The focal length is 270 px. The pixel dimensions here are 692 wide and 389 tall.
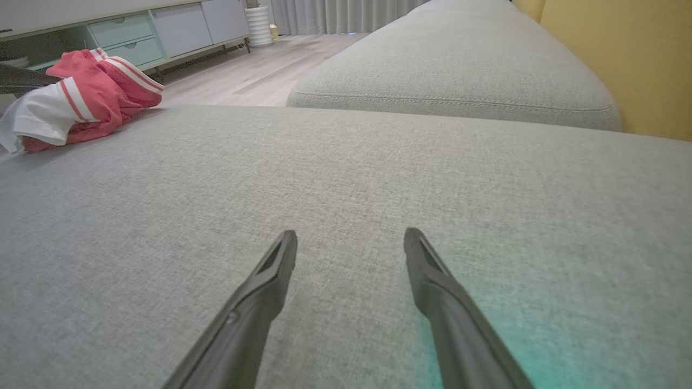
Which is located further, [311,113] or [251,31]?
[251,31]

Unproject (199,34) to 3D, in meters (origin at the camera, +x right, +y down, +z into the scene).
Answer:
(-1.227, -1.526, 2.176)

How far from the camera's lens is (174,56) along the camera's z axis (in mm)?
2022

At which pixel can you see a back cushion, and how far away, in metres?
(459,71), 0.424 metres

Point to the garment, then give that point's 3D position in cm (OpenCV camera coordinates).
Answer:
(81, 102), at (-27.1, -11.7, 26.0)

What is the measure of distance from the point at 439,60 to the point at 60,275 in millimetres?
541

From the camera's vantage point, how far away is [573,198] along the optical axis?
134 millimetres

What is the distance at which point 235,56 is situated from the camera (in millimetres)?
2667

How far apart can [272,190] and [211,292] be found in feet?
0.23

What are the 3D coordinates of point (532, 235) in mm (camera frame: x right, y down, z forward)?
(83, 9, 117)

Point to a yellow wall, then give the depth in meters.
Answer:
[621, 54], 0.417 meters

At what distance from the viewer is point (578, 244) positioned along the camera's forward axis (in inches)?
4.37

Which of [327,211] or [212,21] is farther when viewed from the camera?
[212,21]

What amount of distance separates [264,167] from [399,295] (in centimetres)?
13.0

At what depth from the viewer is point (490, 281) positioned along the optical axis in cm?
10.1

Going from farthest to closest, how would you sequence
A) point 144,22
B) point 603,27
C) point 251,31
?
point 251,31 → point 144,22 → point 603,27

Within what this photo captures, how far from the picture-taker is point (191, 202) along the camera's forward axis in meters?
0.16

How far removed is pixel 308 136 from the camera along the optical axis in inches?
8.71

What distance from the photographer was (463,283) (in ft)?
0.34

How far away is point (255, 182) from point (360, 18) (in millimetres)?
3783
